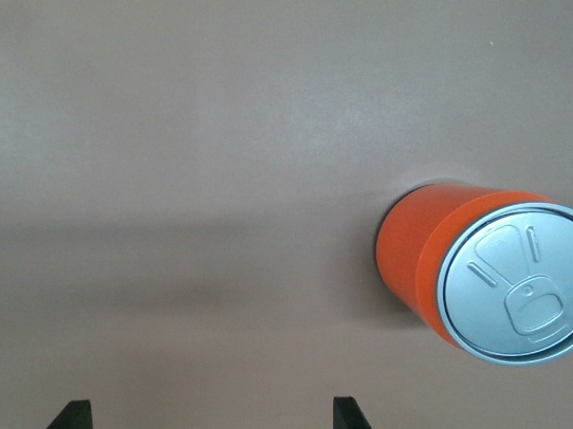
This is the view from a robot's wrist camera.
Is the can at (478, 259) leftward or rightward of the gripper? right
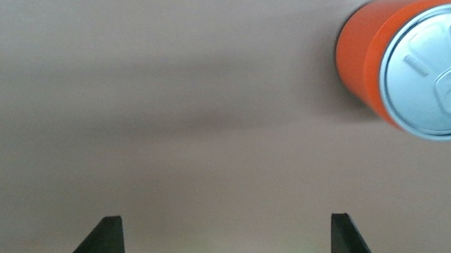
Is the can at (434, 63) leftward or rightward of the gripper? right
